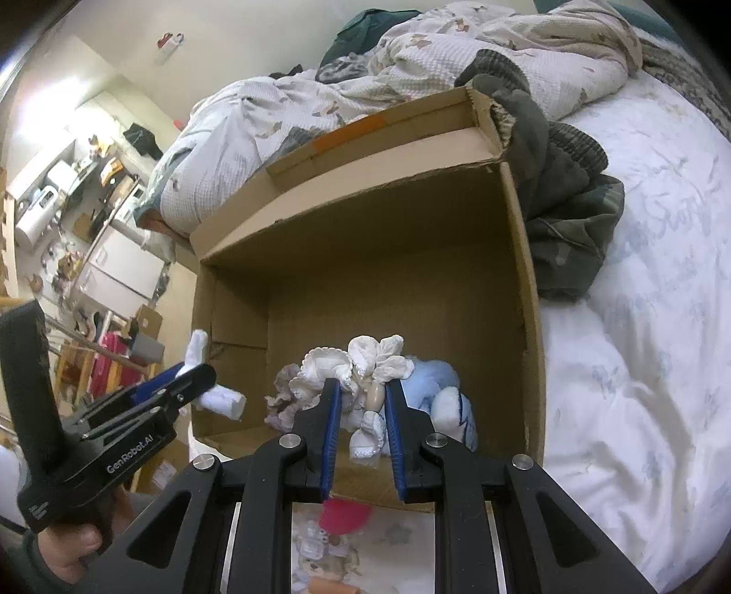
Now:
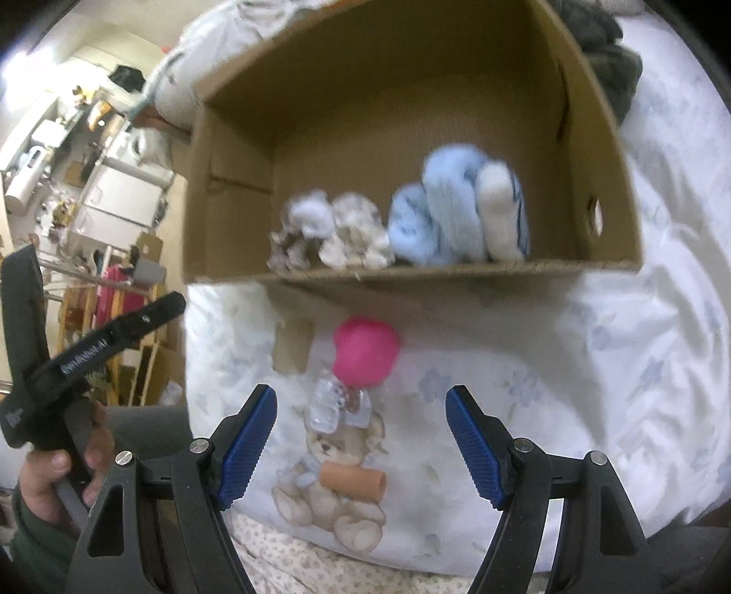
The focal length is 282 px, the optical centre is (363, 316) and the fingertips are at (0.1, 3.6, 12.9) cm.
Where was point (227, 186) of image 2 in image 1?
[226, 347]
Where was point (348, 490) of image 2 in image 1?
out of view
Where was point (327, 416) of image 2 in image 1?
[315, 548]
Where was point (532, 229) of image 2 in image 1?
[482, 427]
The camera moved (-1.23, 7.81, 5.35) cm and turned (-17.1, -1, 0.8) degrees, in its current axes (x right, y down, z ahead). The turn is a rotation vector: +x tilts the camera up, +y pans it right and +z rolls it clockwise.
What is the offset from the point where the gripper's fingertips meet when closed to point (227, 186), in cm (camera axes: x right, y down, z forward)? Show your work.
In image 1: (226, 347)
Lens distortion: too large to triangulate
Estimated depth ≈ 22.5 cm
Right of the camera ≈ -13.0 cm
Down from the camera ≈ -12.5 cm
From the fingertips = (right, down, depth) - fingertips = (-13.0, -12.5, 22.5) - (0.1, 3.6, 12.9) = (-13.1, -16.1, 9.6) cm
Between the fingers? no
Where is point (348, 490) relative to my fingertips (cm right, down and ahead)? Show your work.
In image 1: out of view, so can't triangulate
Estimated depth ≈ 18.0 cm
Right of the camera ≈ -1.1 cm
Down from the camera ≈ 12.8 cm
From the fingertips = (right, down, depth) - fingertips = (-1.1, 12.8, 18.0) - (0.1, 3.6, 12.9) = (-1.2, 9.2, 5.1) cm
Between the fingers? no
